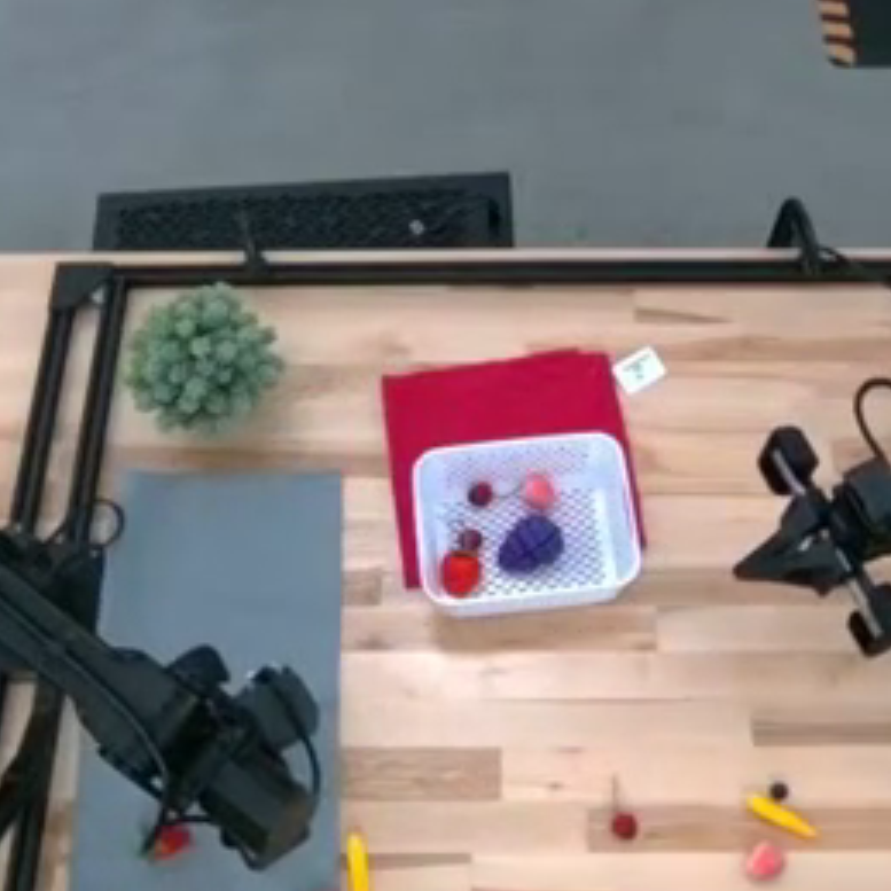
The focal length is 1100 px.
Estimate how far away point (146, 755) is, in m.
0.717
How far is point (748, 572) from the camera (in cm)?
85.0
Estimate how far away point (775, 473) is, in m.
0.930
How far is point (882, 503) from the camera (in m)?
0.802
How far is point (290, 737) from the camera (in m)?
0.866
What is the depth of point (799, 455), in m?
0.875
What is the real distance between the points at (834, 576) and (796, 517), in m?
0.053
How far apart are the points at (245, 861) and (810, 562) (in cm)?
49.6
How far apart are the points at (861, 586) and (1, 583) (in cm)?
61.2
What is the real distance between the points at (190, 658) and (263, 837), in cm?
21.1
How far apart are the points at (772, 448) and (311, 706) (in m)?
0.431
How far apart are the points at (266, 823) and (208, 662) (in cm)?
20.6
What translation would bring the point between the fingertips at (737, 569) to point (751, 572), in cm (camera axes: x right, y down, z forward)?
0.9, 0.2, -0.7
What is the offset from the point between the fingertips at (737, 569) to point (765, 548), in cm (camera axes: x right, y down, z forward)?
2.1, -1.6, -0.1
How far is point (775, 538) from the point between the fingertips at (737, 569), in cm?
3.9
